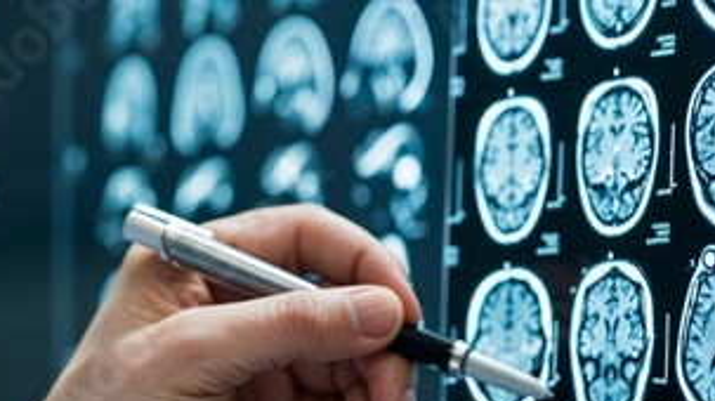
**Question:** What is the Euclidean distance between pixel (399, 1) and the silver pen located at (274, 279) (mm)?
**Answer:** roughly 187mm

**Question:** How far is it from pixel (673, 50) over to pixel (164, 376) (mm)?
**Answer:** 176mm or so.

**Question:** Give me the range from the camera to the silver pen. Use mm.
**Answer:** Approximately 592mm.

**Question:** what is distance of pixel (164, 376) to the camera
Use mm.
**Answer:** It's 582mm away.

